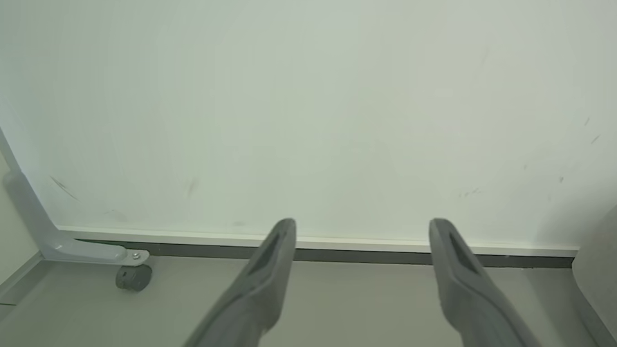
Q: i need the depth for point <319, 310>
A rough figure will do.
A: around 66 centimeters
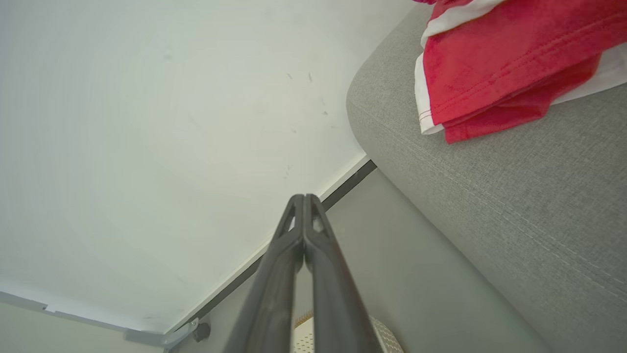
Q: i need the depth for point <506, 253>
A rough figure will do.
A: around 19 centimeters
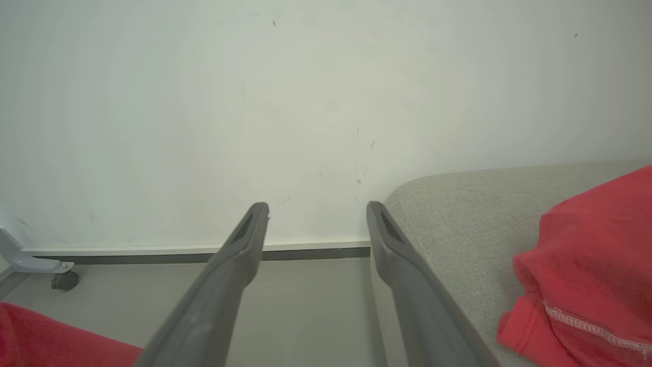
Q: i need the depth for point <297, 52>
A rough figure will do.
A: around 46 centimeters
